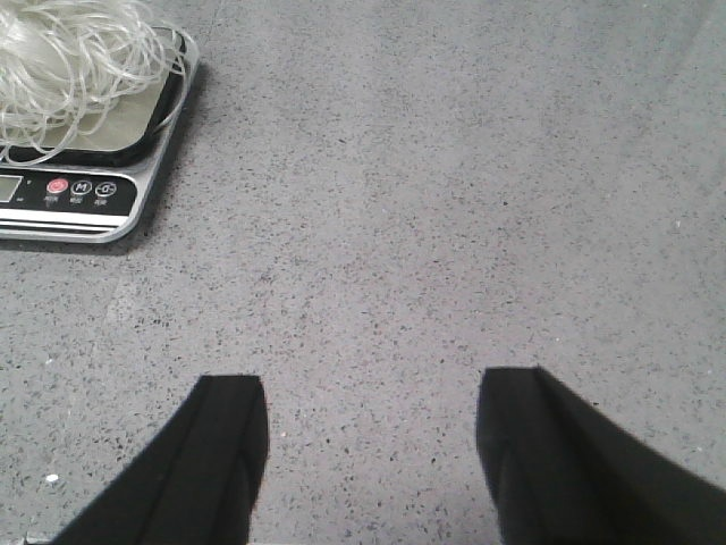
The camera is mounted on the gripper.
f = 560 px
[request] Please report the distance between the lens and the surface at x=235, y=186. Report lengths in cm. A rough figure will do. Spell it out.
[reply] thirty-eight centimetres
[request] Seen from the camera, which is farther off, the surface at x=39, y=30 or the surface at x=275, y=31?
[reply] the surface at x=275, y=31
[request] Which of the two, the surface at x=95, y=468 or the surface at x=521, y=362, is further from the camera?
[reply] the surface at x=521, y=362
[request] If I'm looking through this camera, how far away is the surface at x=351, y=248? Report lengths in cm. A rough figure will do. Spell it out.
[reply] thirty-five centimetres
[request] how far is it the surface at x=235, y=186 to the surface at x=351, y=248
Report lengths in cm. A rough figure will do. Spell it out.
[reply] nine centimetres
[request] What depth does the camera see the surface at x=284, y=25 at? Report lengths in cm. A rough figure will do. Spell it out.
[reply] fifty-one centimetres
